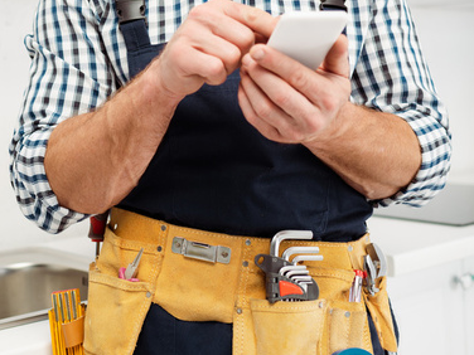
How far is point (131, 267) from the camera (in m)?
0.98
